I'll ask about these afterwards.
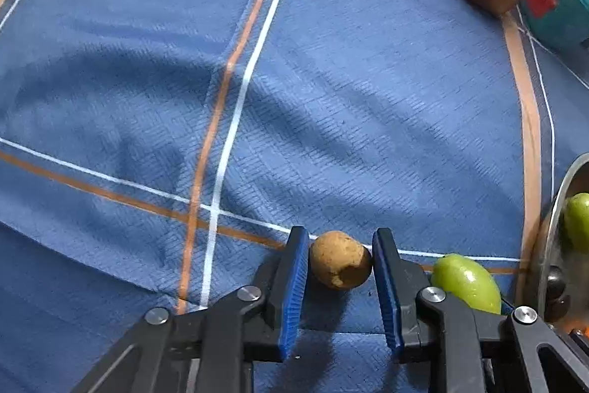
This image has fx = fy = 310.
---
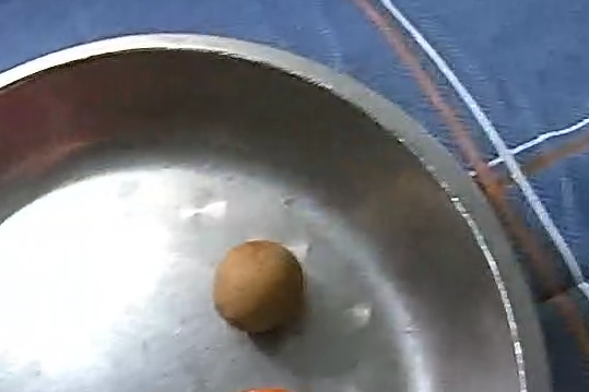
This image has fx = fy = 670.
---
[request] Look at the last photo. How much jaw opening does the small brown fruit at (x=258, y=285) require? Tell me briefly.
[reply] Maybe 2.5 cm.
